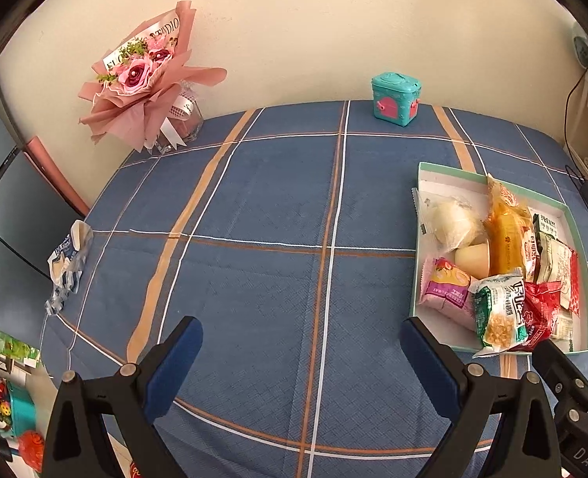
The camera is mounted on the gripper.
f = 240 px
Q: Would you say the teal toy box at pixel x=395, y=99 or the tray at pixel x=426, y=177 is farther from the camera?
A. the teal toy box
B. the tray
A: A
Q: In this picture, how far from the camera is the point at x=131, y=106?
A. 70.2 centimetres
B. 33.9 centimetres
C. 16.3 centimetres
D. 7.9 centimetres
A: B
Q: i need the depth for the point at x=421, y=432
A. 14.0 centimetres
B. 21.5 centimetres
A: A
Q: How far apart are the point at x=198, y=149 and the teal toy box at pixel x=395, y=99 in real space, point to point?
A. 111.0 centimetres
B. 24.6 centimetres
C. 67.2 centimetres
D. 40.6 centimetres
A: D
